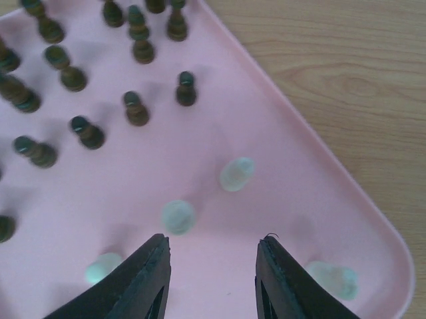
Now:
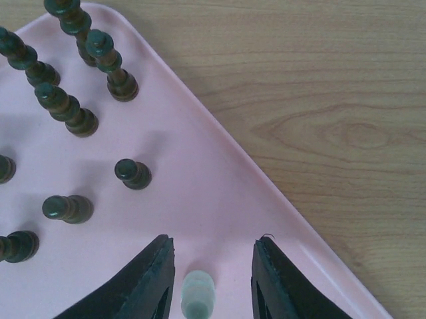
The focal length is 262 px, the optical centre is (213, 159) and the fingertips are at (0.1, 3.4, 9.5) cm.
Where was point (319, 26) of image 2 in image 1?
[329, 5]
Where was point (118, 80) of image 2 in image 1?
[178, 20]
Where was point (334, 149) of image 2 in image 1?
[336, 94]
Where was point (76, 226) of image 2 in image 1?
[137, 128]
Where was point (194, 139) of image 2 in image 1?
[232, 75]
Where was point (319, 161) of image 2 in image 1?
[325, 101]
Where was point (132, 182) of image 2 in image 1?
[182, 99]
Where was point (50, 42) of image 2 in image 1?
out of view
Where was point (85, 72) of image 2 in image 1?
[147, 15]
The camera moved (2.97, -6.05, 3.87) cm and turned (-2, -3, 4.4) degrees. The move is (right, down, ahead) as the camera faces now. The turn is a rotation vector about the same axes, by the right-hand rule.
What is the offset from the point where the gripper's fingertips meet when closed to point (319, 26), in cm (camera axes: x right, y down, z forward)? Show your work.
In image 1: (329, 5)
Lens distortion: small
With the camera's turn undone = (329, 5) rotated by (2, 3, -4.4) degrees = (335, -21)
Parallax in y = -21 - 26 = -47 px
Pixels from centre = -21 - 159 = -180 px
Depth = (focal length × move down - pixels from centre × move ahead) / parallax = (262 × (-6.05) - (-180) × 3.87) / (-47) = (-1585.1 - (-696.6)) / (-47) = -888.5 / (-47) = 18.9 cm
Right of the camera = (x - centre x) × depth / focal length = (319 - 213) × 18.9 / 262 = 7.6 cm
Down from the camera = (y - centre y) × depth / focal length = (26 - 159) × 18.9 / 262 = -9.6 cm
From the fingertips = (right, down, depth) - fingertips = (7.6, -9.6, 18.9) - (0.1, 3.4, 9.5) = (7.5, -13.0, 9.4) cm
Between the fingers? no
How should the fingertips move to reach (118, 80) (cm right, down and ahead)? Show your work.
In image 1: (178, 20)
Lens distortion: small
With the camera's turn undone = (178, 20) rotated by (2, 3, -4.4) degrees = (180, 12)
Parallax in y = 12 - 80 = -68 px
Pixels from centre = 12 - 159 = -147 px
Depth = (focal length × move down - pixels from centre × move ahead) / parallax = (262 × (-6.05) - (-147) × 3.87) / (-68) = (-1585.1 - (-568.89)) / (-68) = -1016.21 / (-68) = 14.9 cm
Right of the camera = (x - centre x) × depth / focal length = (118 - 213) × 14.9 / 262 = -5.4 cm
Down from the camera = (y - centre y) × depth / focal length = (80 - 159) × 14.9 / 262 = -4.5 cm
From the fingertips = (right, down, depth) - fingertips = (-5.4, -4.5, 14.9) - (0.1, 3.4, 9.5) = (-5.5, -7.9, 5.4) cm
Between the fingers? no
